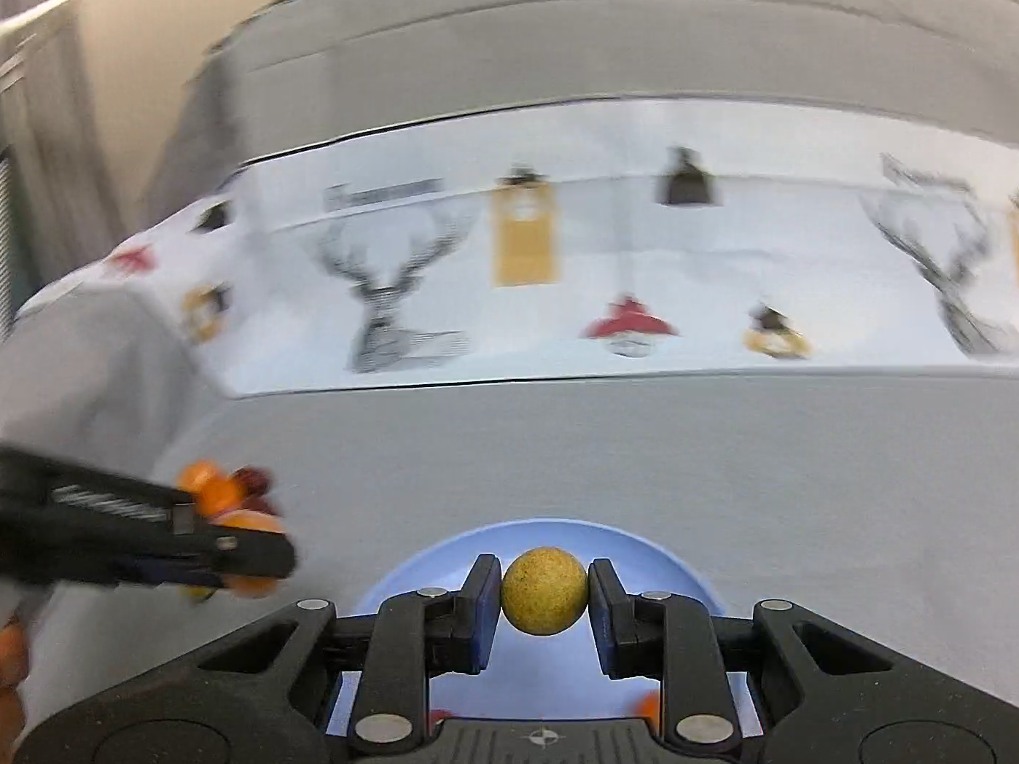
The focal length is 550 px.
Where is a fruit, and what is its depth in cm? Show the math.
Location: (545, 590)
Edges: (544, 547), (544, 636)
Span in the image = 636 - 547 = 89 px
True span ≈ 2.1 cm
Distance from the camera = focal length * true span / span in the image = 550 * 2.1 / 89 = 13.0 cm
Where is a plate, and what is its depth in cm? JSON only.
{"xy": [550, 677], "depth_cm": 25.5}
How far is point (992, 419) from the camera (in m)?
0.361
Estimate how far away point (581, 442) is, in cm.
40.2
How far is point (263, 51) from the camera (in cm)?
47.4
